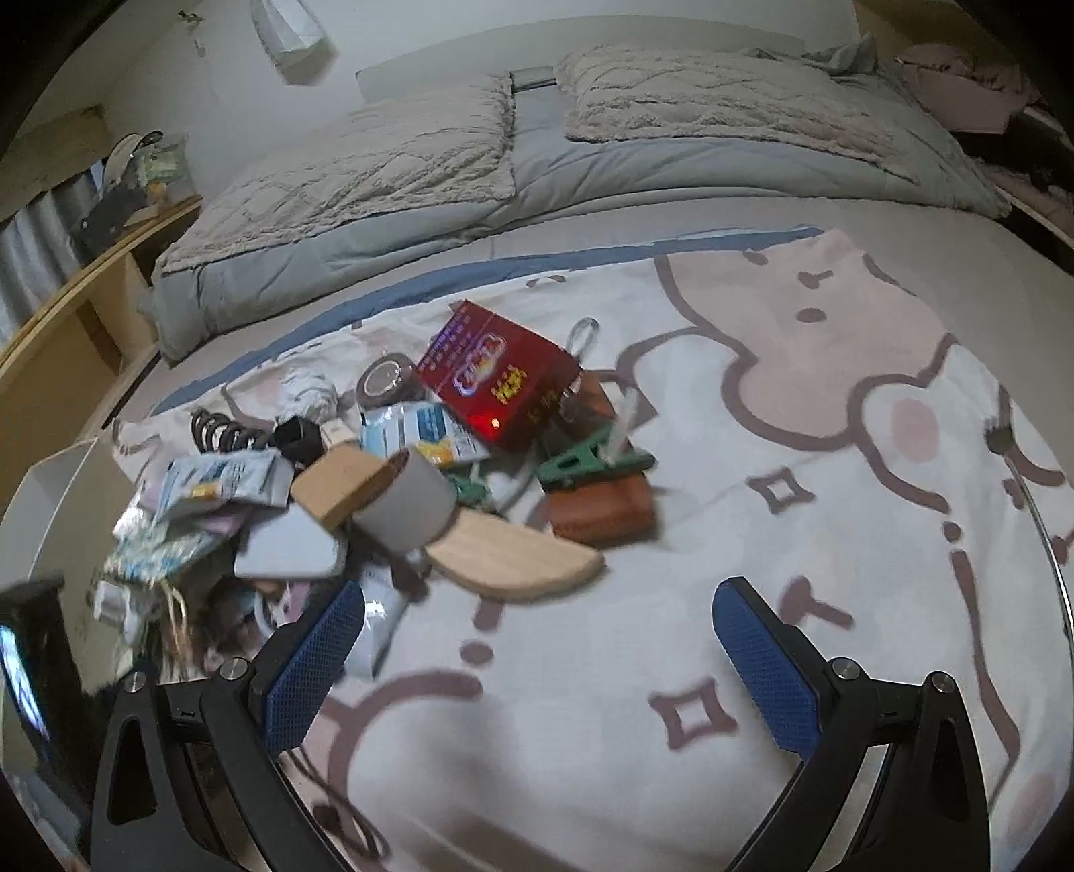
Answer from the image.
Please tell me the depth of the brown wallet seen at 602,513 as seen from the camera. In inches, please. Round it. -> 7 in
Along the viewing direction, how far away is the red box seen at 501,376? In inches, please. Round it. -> 8 in
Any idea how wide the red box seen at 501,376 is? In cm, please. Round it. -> 6 cm
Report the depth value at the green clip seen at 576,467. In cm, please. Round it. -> 18 cm
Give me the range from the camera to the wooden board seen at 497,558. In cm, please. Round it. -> 16 cm
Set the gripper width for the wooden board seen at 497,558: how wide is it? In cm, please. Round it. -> 3 cm
